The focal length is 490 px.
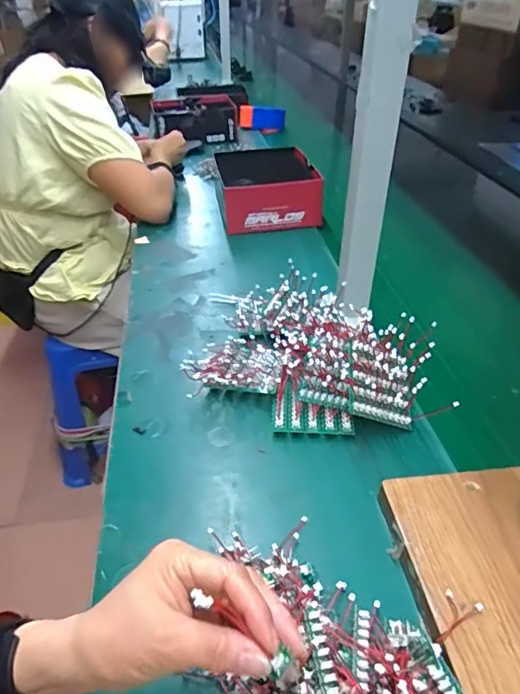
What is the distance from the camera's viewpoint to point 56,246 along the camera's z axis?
104.9 cm

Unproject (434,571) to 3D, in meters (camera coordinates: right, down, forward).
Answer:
(0.135, 0.174, 0.376)

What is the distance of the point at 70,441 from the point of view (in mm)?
1288

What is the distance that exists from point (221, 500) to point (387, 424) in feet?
0.642

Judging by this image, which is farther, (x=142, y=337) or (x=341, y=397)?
(x=142, y=337)

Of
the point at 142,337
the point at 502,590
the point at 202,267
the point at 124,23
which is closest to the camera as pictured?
the point at 502,590

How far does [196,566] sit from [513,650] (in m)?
0.235

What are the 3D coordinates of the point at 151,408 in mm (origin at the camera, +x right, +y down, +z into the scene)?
(-127, 72, 566)

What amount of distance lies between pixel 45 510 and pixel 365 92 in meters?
1.251

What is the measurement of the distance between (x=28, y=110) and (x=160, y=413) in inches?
27.87

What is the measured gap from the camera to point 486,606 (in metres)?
0.353

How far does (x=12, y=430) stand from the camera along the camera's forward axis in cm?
153.5

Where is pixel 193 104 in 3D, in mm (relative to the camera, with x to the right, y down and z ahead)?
(-211, -762, 1577)

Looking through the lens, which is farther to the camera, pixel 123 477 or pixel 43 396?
pixel 43 396

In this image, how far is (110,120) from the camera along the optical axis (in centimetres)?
97.9

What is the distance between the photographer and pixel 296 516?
453mm

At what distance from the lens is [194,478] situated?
19.01 inches

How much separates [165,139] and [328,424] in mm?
891

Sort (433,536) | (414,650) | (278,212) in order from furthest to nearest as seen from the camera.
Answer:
(278,212), (433,536), (414,650)

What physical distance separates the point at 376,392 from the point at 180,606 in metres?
0.325

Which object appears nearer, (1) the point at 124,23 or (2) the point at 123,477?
(2) the point at 123,477

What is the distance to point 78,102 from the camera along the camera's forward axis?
96.0 cm

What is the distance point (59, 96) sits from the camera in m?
0.941
